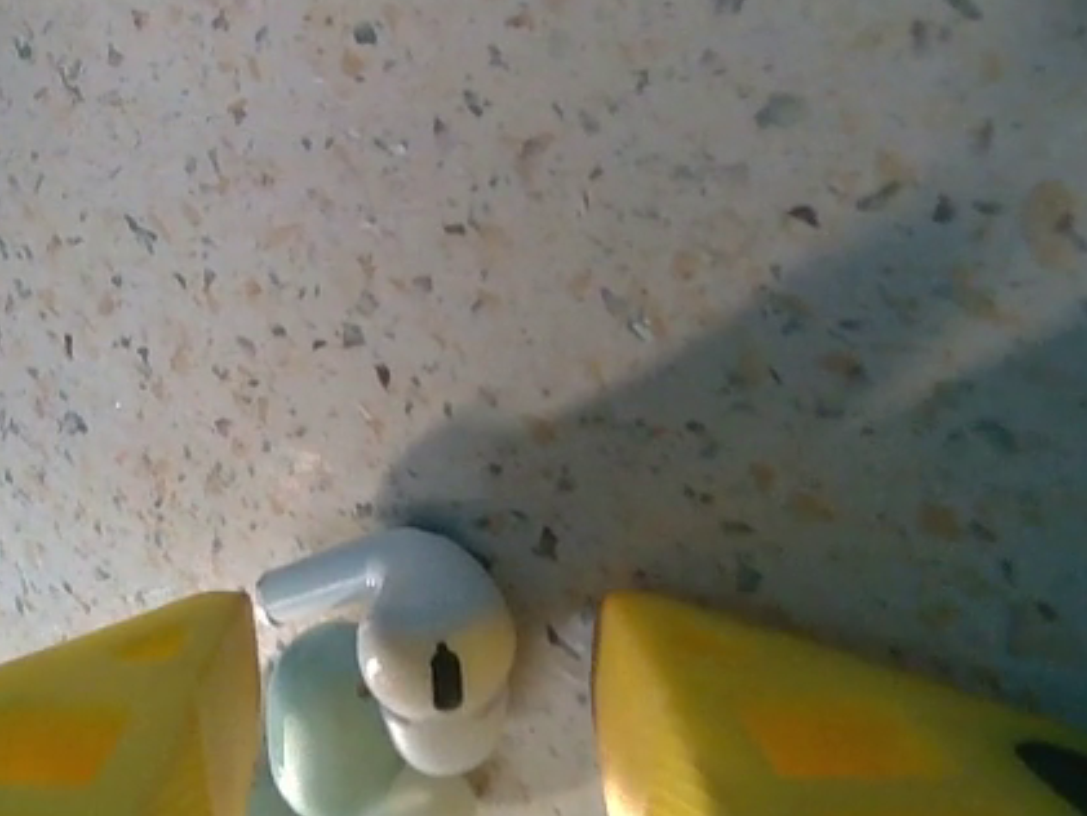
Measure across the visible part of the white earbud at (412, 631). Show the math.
True span ≈ 2.4 cm
Opposite edges: (335, 551), (502, 724)
Apparent span = √((502 − 335)² + (724 − 551)²) = 240 px
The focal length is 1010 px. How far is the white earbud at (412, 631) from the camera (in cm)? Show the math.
Distance = focal length × true span ÷ apparent span = 1010 × 2.4 ÷ 240 = 10.1 cm
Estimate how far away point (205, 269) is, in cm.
12.3
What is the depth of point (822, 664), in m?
0.07
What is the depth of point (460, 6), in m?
0.09
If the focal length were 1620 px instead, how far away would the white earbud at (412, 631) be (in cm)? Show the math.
Distance = focal length × true span ÷ apparent span = 1620 × 2.4 ÷ 240 = 16.2 cm
